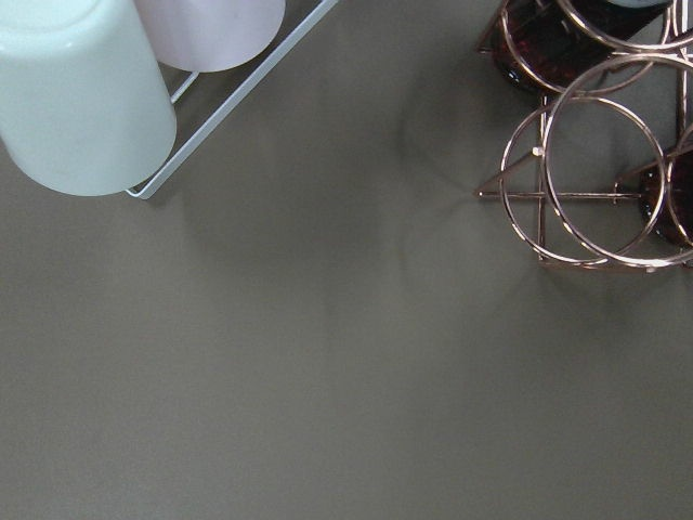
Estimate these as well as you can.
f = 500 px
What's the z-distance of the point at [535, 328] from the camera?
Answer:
32.5 cm
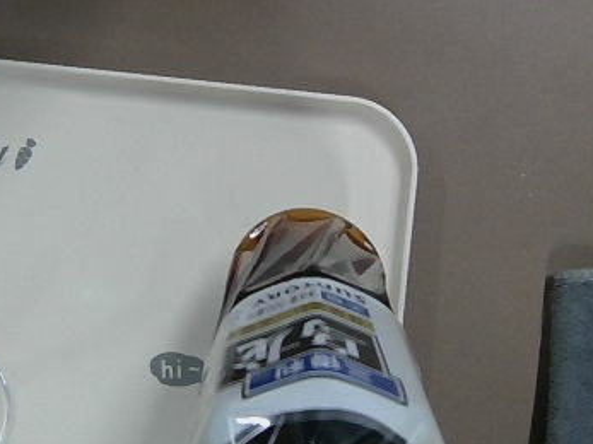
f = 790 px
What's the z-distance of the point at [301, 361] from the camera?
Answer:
18.9 cm
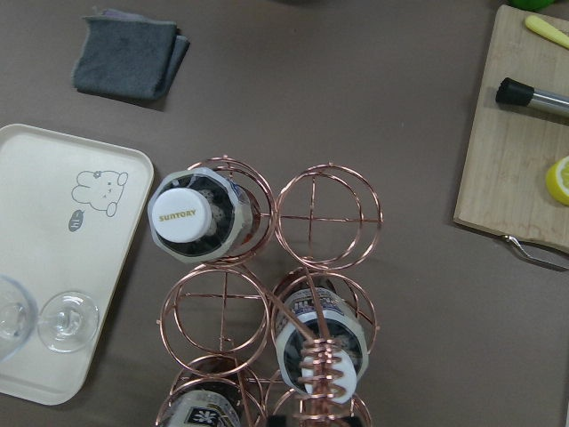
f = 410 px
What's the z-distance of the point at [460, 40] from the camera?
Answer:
58.3 cm
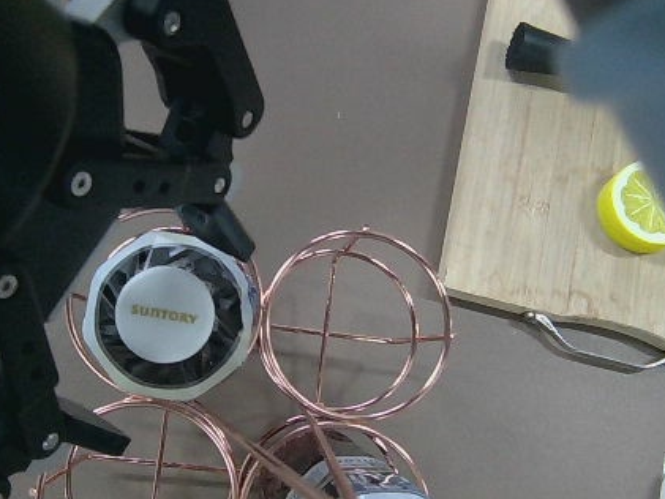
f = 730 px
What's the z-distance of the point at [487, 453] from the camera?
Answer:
46.5 cm
